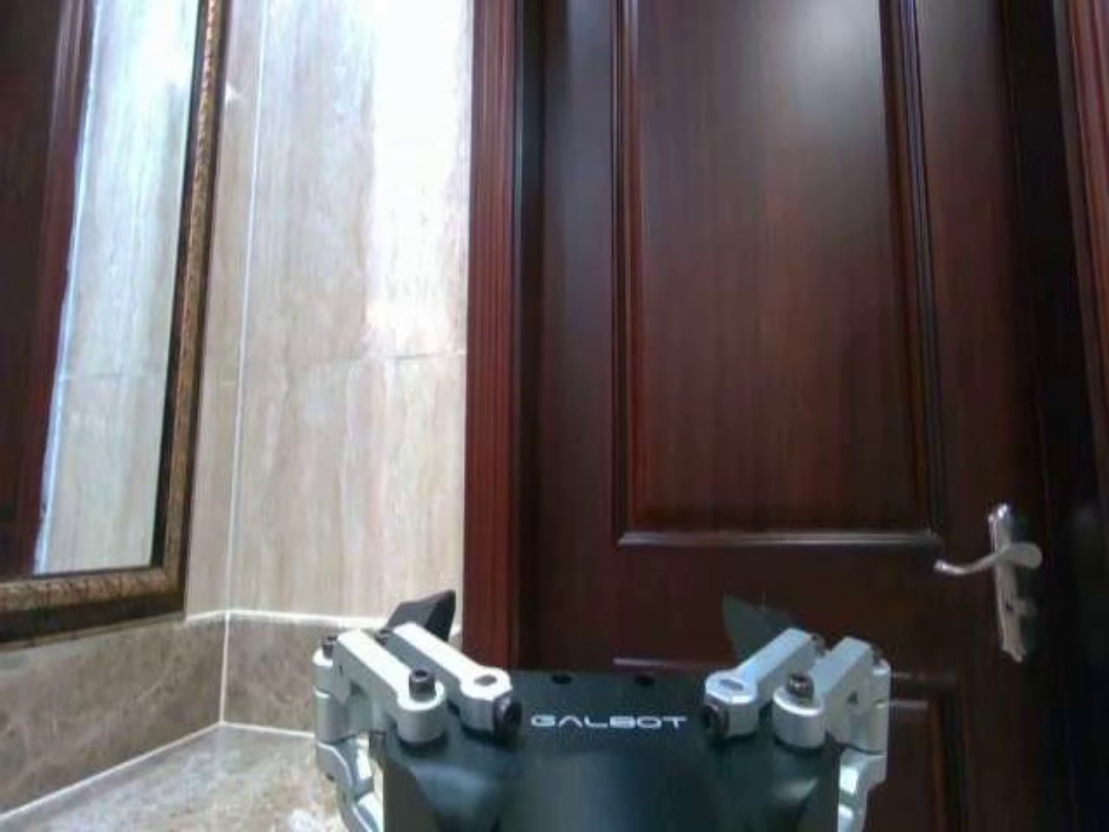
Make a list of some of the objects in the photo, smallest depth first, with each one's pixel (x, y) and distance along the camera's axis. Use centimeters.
silver door handle: [1009, 553]; 71.2 cm
dark brown wooden door: [782, 359]; 83.4 cm
framed wall mirror: [110, 108]; 99.6 cm

